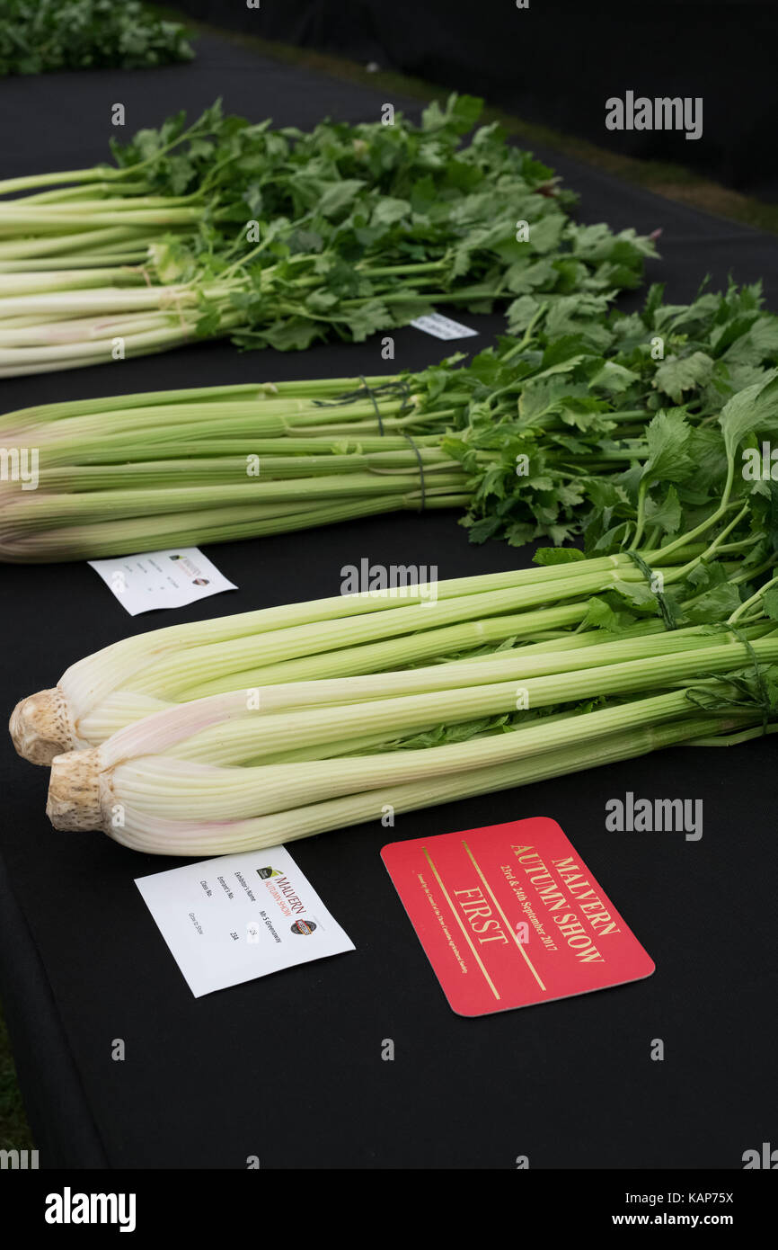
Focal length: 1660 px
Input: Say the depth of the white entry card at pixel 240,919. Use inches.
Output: about 37 in
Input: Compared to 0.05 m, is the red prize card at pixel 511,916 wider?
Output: yes
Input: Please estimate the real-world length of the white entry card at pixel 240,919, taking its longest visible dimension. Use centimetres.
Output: about 11 cm
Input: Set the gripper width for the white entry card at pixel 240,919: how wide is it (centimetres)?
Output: about 7 cm
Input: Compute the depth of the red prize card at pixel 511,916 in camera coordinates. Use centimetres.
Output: about 95 cm
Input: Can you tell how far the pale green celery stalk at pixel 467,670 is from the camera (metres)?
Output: about 1.02 m
